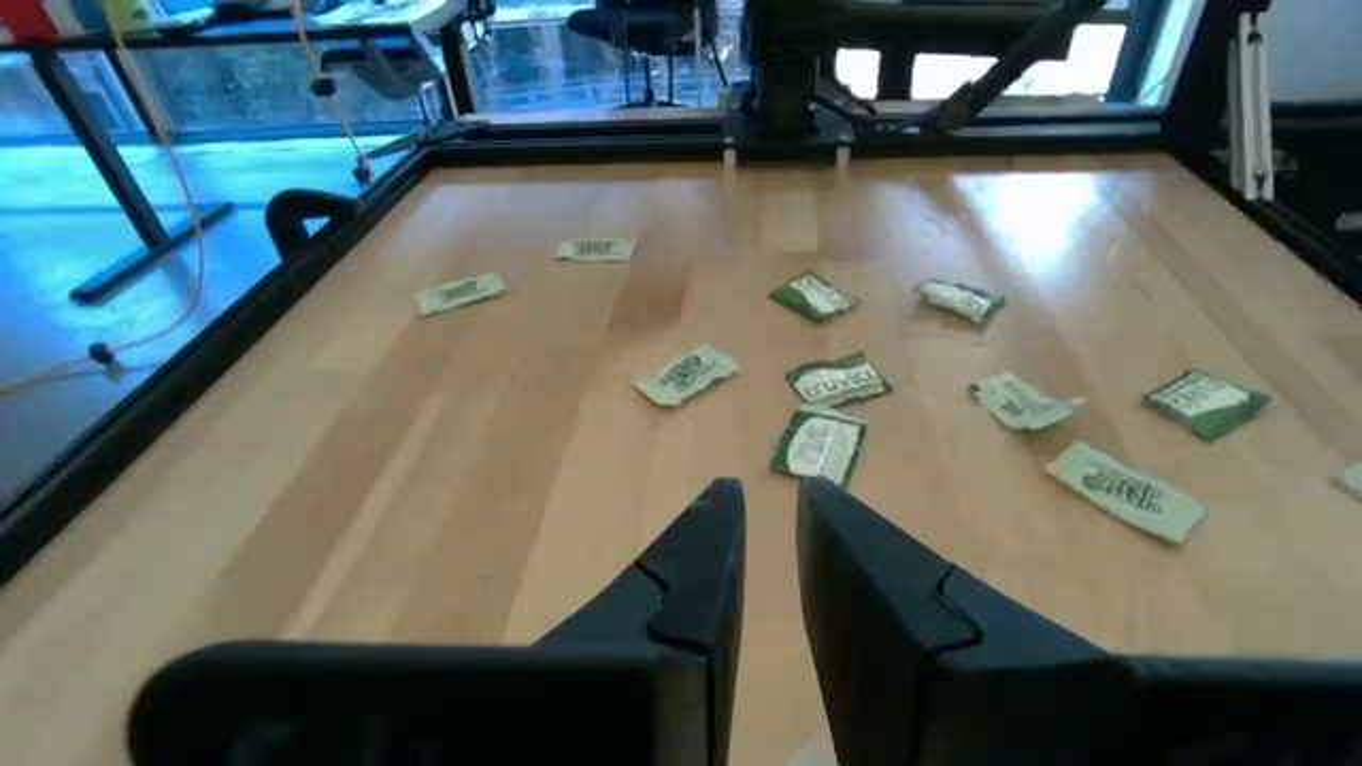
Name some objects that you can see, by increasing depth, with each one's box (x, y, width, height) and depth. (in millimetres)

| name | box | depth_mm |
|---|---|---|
| green tea bag packet | [1045, 443, 162, 102] | 309 |
| green tea bag packet | [770, 406, 96, 79] | 353 |
| green tea bag packet | [1143, 368, 127, 75] | 353 |
| green tea bag packet | [970, 372, 115, 60] | 366 |
| green tea bag packet | [785, 353, 107, 53] | 395 |
| green tea bag packet | [632, 345, 106, 61] | 406 |
| green tea bag packet | [915, 279, 89, 47] | 434 |
| green tea bag packet | [770, 272, 90, 51] | 465 |
| green tea bag packet | [415, 274, 91, 43] | 495 |
| green tea bag packet | [555, 238, 81, 24] | 544 |
| black desk | [0, 0, 475, 302] | 2104 |
| black office chair | [319, 0, 177, 183] | 2676 |

